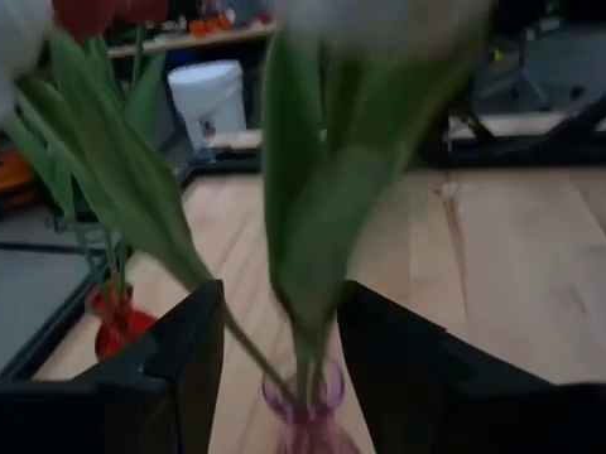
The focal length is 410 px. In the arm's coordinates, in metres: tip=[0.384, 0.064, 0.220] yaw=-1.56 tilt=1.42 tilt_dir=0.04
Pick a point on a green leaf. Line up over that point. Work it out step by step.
Green leaf: pixel (292, 153)
Spot straight below the gripper: (286, 301)
Offset right in the picture ~ 0.007 m
Offset up in the picture ~ 0.007 m
Picture right, in the arm's axes = (cos(yaw), sin(yaw)) = (cos(-1.56), sin(-1.56)) = (0.011, -1.000)
Picture up, in the arm's axes = (-sin(yaw), cos(yaw)) = (1.000, 0.011)
Move = offset right * picture right + offset up * picture up = 0.007 * (0.011, -1.000) + 0.007 * (1.000, 0.011) = (0.007, -0.007) m
Goal = tip + move = (0.384, 0.064) + (0.007, -0.007) = (0.391, 0.057) m
Distance to move = sqrt(0.007**2 + (-0.007)**2) = 0.010 m
Lined up before moving (within 0.02 m)? 0.010 < 0.02, so yes
